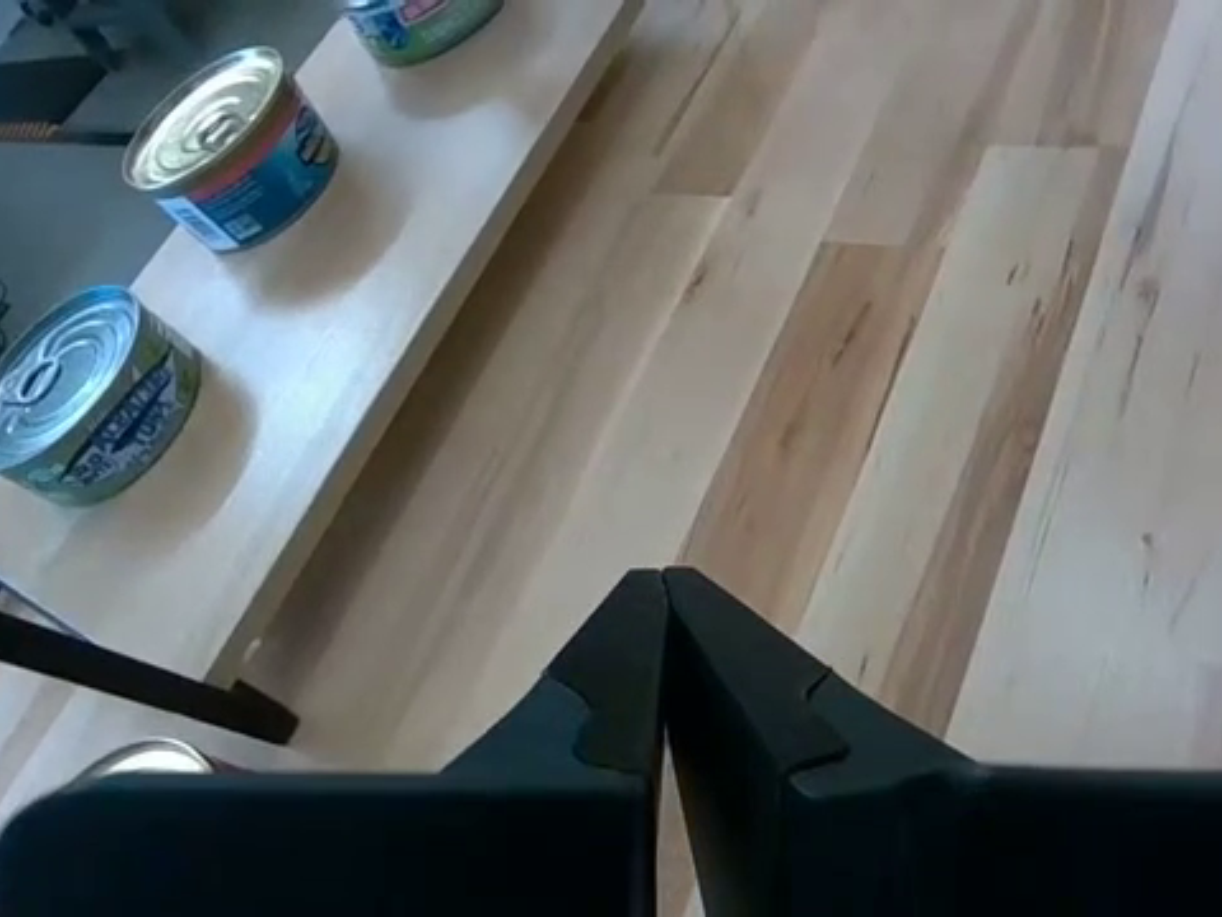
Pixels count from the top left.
Input: How wide should I open the fingers to get around the green-label tuna tin at x=87, y=396 in cm? Tell me briefly.
Output: It measures about 7.9 centimetres.
Input: What distance is the lid at x=207, y=115 from the camera at in cm? Tell me briefly.
Output: It's roughly 35.4 centimetres from the lens.
